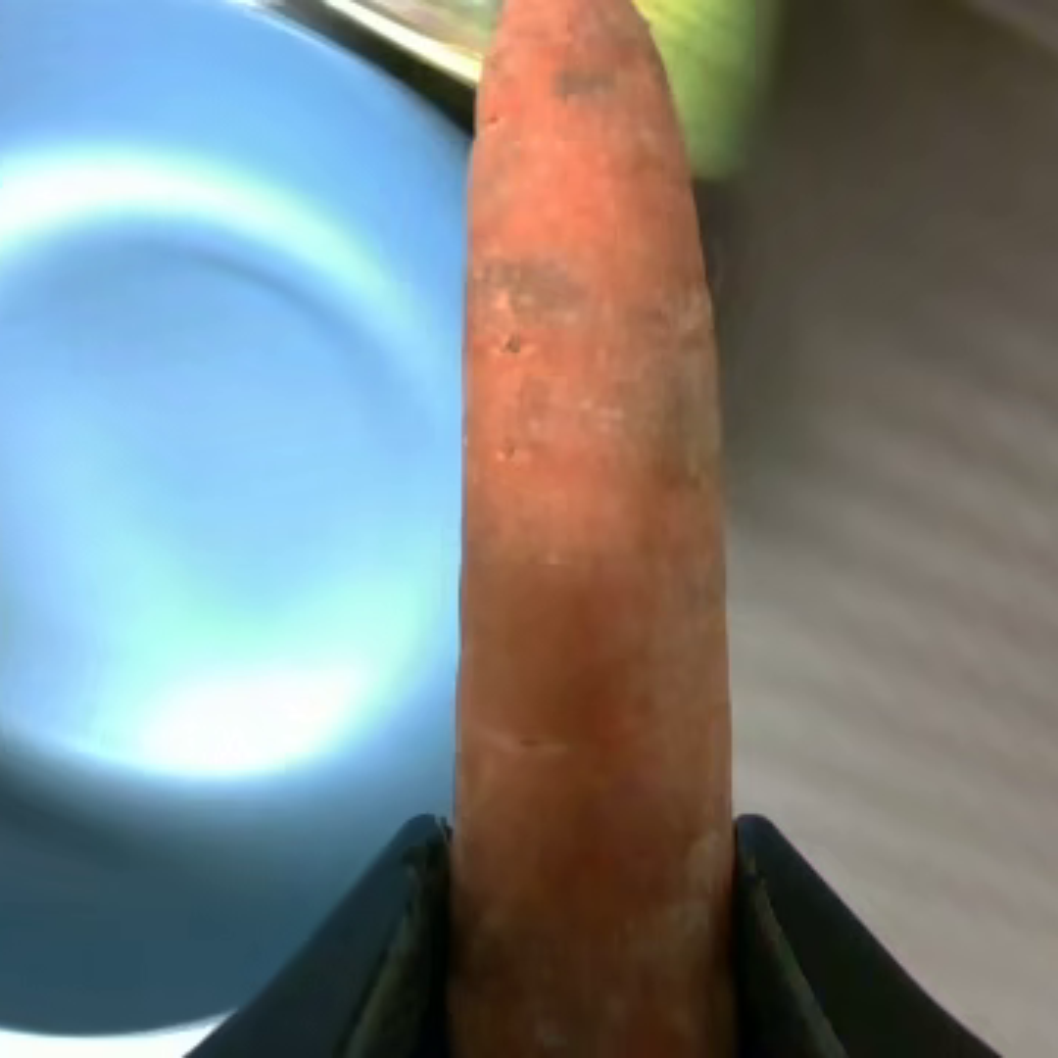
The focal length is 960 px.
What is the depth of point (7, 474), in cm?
21.7
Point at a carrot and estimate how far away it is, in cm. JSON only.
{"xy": [589, 853], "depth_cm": 7.7}
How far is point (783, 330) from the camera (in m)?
0.221
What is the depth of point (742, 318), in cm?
22.0
